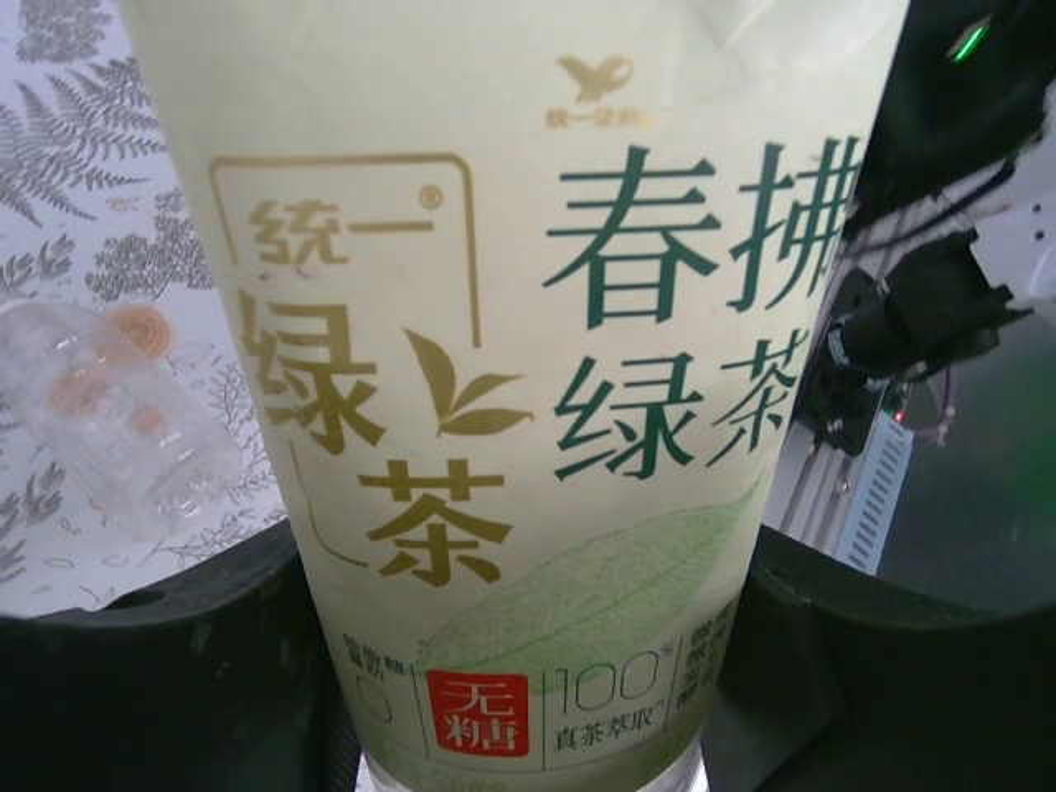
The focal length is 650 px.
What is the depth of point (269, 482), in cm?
37.4
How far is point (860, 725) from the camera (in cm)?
6.4
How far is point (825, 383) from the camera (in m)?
0.548
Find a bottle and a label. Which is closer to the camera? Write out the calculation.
Bottle: pixel (152, 457), depth ≈ 35.7 cm
Label: pixel (522, 240), depth ≈ 4.9 cm
Comparison: 4.9 < 35.7
Closer: label
